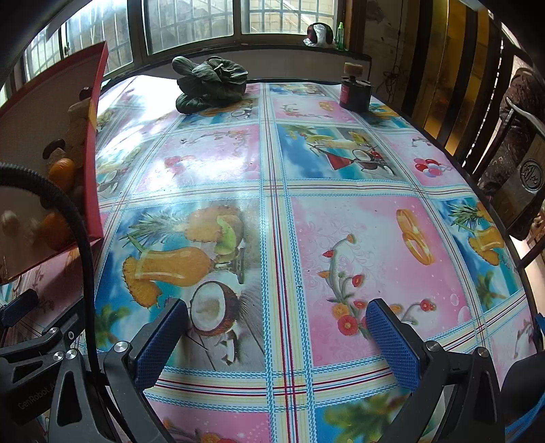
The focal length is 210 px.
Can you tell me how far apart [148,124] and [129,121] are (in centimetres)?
5.1

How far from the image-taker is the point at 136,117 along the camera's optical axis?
0.291m

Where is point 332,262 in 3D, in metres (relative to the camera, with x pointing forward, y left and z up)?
(0.130, -0.037, -0.013)

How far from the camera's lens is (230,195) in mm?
166

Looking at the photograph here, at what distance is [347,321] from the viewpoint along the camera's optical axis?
108mm

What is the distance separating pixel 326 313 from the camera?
0.111 meters

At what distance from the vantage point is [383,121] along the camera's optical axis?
0.282m

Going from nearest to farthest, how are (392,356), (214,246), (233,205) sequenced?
(392,356) → (214,246) → (233,205)

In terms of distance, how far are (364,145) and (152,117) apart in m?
0.376

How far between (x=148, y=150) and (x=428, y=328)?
342mm

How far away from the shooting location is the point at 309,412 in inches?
3.08

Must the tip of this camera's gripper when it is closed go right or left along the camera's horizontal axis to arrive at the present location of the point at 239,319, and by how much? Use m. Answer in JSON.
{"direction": "left", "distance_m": 0.021}

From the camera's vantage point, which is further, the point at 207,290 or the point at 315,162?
the point at 315,162

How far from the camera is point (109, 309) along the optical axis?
0.351 feet

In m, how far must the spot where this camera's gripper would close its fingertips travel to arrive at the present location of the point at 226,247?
0.047

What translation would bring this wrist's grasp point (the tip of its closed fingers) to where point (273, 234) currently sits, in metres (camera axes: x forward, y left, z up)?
(0.014, 0.002, 0.042)

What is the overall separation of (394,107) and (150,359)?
1.767ft

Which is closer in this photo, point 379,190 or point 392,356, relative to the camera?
point 392,356

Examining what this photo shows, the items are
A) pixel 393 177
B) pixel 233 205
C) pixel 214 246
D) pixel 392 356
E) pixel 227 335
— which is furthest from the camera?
pixel 393 177

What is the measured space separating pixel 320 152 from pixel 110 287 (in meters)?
0.230

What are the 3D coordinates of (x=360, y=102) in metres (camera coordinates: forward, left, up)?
(0.290, -0.154, 0.249)

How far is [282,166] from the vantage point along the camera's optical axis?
0.189 metres

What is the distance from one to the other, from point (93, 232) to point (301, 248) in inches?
6.76

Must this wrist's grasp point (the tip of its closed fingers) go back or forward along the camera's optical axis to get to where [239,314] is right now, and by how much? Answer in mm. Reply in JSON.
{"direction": "back", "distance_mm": 18}

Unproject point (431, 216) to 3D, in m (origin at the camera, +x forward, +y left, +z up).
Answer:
(0.155, -0.146, 0.024)

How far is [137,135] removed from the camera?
263 mm
